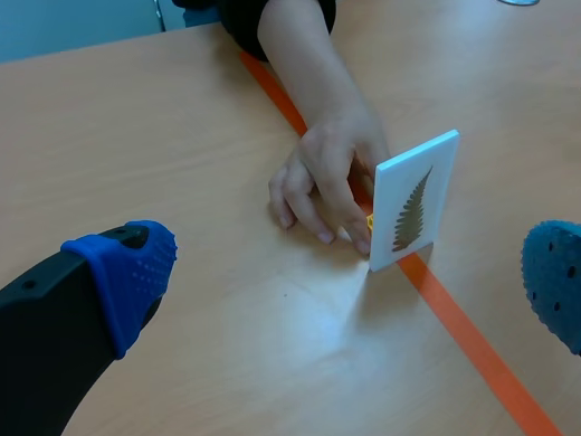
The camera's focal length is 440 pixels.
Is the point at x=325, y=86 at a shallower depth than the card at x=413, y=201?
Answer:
no
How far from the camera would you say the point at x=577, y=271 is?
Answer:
87 mm
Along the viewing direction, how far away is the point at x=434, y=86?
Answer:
488 mm
